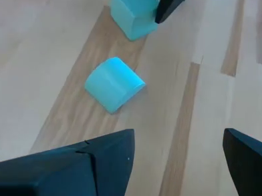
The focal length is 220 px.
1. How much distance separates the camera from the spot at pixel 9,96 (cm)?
16.4 centimetres
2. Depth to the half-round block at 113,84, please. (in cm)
16.0 centimetres
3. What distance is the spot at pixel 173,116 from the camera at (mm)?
172 millimetres
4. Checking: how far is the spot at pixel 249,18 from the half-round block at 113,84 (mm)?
175 millimetres
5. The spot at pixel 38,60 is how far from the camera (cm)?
17.7 centimetres
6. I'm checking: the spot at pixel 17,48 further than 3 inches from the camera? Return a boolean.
true
